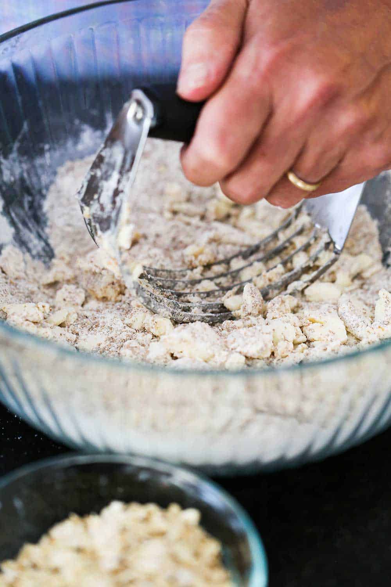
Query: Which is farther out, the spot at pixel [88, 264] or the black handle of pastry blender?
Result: the spot at pixel [88, 264]
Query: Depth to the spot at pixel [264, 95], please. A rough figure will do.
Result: 398 mm
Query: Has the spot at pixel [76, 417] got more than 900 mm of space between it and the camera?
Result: no
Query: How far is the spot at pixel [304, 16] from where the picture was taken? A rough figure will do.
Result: 420 mm
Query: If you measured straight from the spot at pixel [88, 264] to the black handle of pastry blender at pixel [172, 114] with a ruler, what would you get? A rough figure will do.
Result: 126 mm
